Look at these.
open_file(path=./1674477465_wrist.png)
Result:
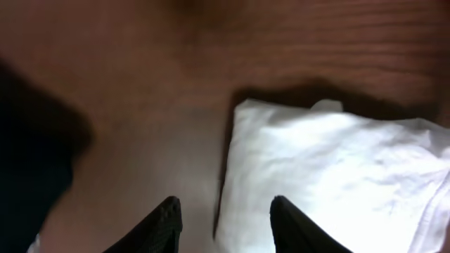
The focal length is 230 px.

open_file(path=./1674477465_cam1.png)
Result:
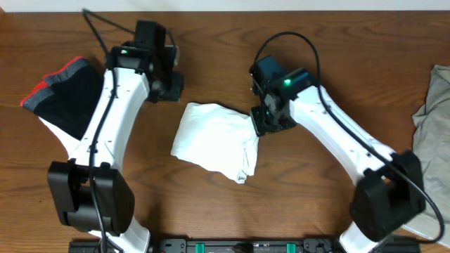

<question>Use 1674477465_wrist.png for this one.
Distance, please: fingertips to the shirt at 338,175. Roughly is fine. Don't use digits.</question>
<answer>One hundred forty millimetres.</answer>
